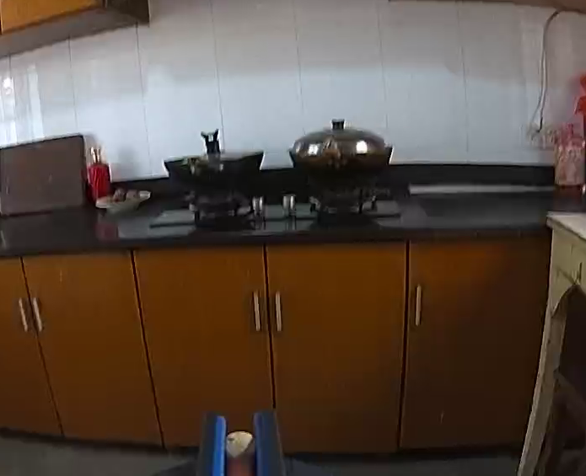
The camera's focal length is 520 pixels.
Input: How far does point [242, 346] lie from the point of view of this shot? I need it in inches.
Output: 55.8 inches
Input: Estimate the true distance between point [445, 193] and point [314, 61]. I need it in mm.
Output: 637 millimeters
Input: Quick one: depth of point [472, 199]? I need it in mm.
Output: 1613 millimeters
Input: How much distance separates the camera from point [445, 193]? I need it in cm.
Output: 171.1 centimeters
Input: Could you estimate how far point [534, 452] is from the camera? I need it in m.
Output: 1.309 meters
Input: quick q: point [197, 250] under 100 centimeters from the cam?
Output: Nope
